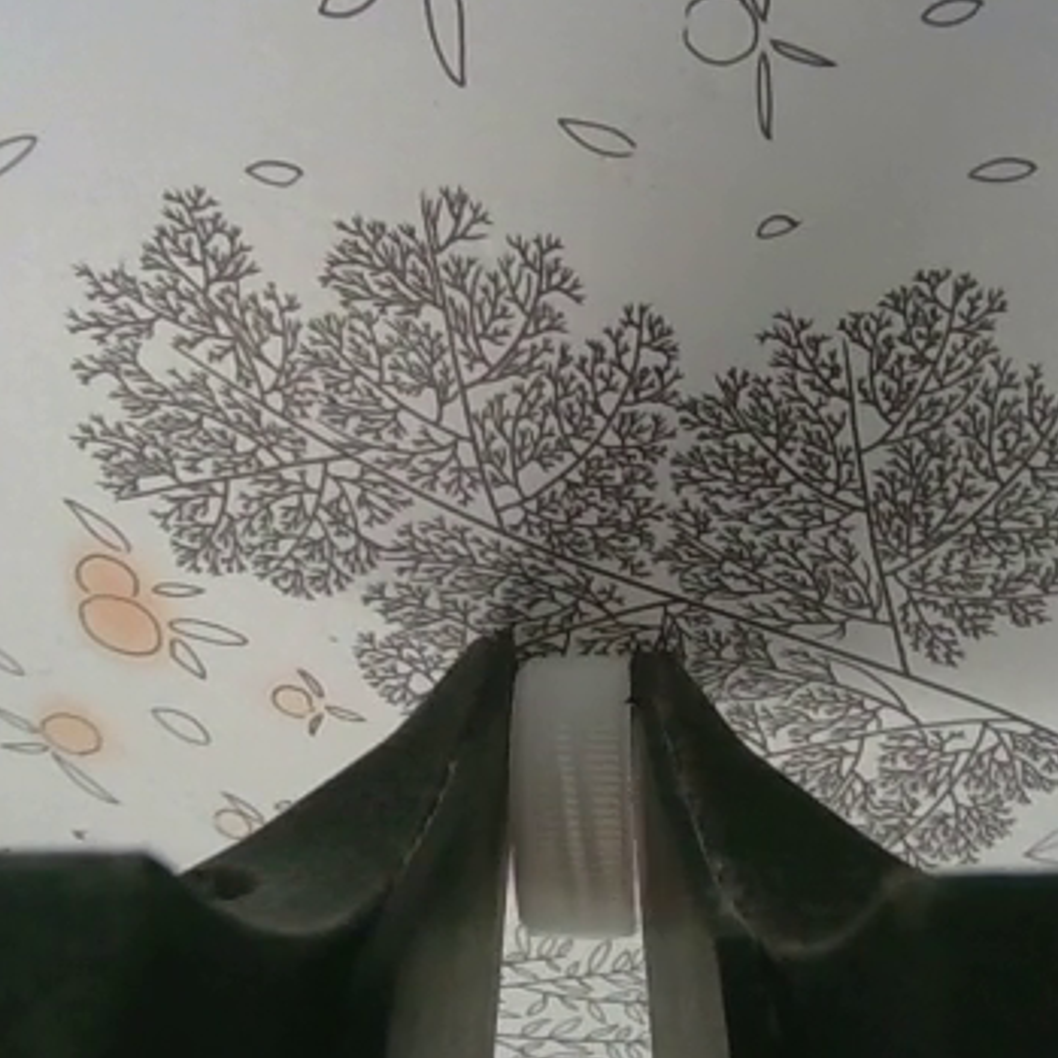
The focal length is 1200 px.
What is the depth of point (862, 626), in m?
0.14
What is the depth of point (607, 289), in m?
0.12
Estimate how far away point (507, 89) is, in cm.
11.3
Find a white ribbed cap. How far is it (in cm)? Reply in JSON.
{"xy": [574, 801], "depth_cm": 13.7}
